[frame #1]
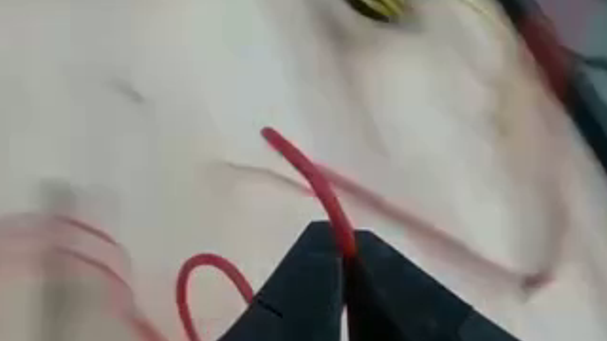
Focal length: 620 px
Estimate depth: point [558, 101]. ~18.3 inches
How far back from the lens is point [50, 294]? ~9.0 inches
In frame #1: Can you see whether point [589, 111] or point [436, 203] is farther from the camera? Point [589, 111]
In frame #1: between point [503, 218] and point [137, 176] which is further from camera Point [503, 218]
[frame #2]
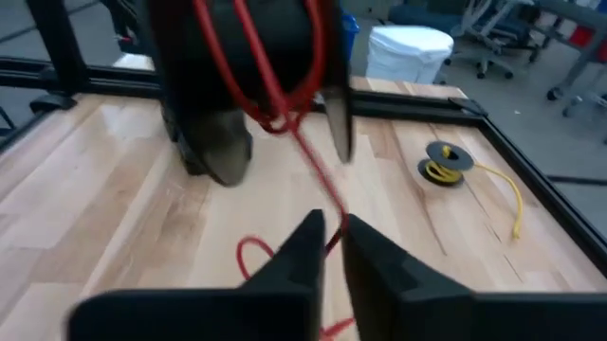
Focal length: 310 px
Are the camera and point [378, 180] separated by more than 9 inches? Yes
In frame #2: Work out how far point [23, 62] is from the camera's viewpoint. ~21.6 inches
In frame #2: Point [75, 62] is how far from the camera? ~19.3 inches
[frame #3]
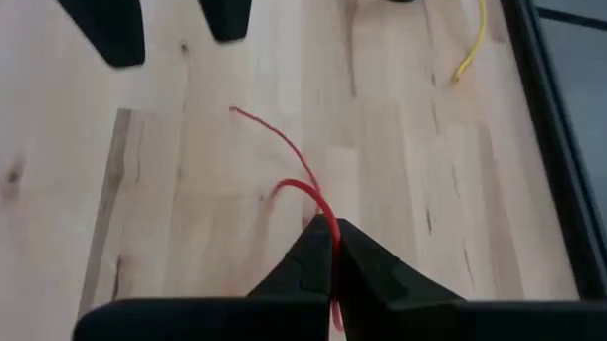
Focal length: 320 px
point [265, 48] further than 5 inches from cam Yes
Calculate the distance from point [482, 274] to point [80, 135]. ~12.0 inches
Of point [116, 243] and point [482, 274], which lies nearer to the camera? Point [116, 243]
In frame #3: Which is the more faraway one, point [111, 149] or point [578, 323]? Point [111, 149]
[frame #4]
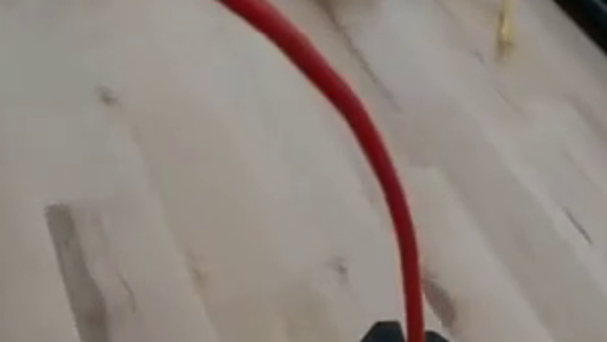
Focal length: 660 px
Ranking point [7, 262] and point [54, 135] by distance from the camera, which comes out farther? Point [54, 135]
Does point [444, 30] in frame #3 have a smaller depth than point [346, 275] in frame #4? No
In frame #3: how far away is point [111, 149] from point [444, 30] ~12.5 inches
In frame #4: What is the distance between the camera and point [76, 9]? ~13.7 inches
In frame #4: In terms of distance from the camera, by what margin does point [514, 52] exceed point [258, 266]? ~6.0 inches
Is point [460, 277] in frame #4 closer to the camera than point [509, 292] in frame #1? Yes
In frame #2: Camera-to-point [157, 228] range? ~12.8 inches
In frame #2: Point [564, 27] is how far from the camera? ~116.1 inches
